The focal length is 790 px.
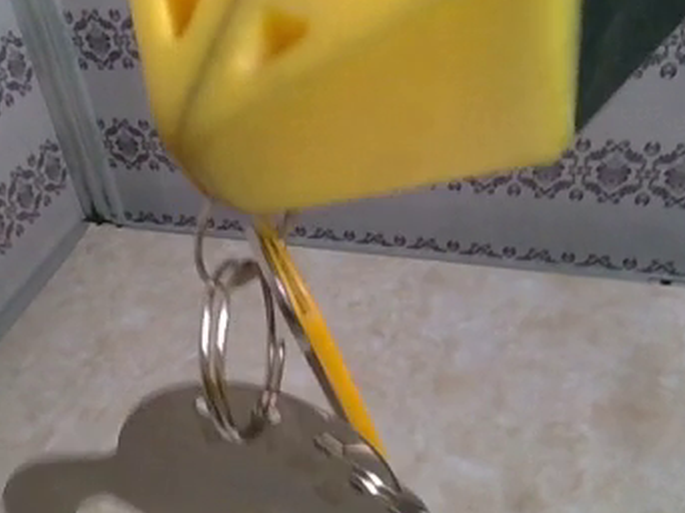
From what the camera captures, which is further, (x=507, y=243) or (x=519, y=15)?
(x=507, y=243)

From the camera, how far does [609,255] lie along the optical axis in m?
0.860

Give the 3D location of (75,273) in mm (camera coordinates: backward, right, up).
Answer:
(-866, -303, -19)

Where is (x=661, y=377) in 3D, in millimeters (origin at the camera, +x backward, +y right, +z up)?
(-687, 262, -102)

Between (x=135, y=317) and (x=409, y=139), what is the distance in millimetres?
757

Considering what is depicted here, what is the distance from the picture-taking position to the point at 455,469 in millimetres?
625

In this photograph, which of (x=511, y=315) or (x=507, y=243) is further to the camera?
(x=507, y=243)

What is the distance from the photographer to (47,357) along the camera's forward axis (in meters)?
0.760

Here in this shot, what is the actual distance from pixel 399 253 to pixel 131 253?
0.304 m

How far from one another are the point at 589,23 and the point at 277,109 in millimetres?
29

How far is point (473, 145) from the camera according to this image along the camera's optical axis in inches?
3.23

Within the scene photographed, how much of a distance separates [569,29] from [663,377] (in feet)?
2.208

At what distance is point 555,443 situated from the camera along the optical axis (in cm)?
64.0

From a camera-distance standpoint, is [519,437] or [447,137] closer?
[447,137]

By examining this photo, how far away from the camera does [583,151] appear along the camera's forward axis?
0.797 meters

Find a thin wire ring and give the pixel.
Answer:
[237,339]

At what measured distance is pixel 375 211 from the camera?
2.979 feet

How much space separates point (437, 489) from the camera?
24.05 inches
